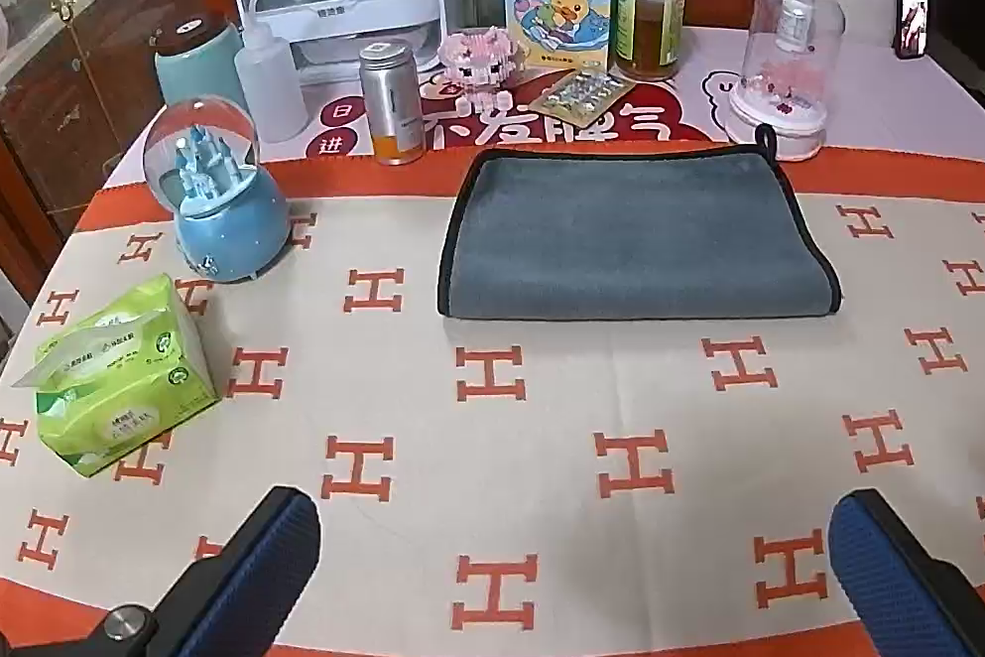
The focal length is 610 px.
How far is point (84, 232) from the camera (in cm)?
50.4
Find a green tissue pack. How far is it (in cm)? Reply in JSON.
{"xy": [121, 369], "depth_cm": 32.9}
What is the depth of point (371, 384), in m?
0.40
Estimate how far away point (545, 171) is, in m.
0.53
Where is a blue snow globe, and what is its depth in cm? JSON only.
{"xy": [220, 191], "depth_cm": 41.4}
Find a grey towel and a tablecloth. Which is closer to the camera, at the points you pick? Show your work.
Grey towel: pixel (634, 235), depth ~ 47.7 cm
Tablecloth: pixel (572, 503), depth ~ 35.2 cm
Compare the depths: 35.2 < 47.7
Closer to the camera: tablecloth
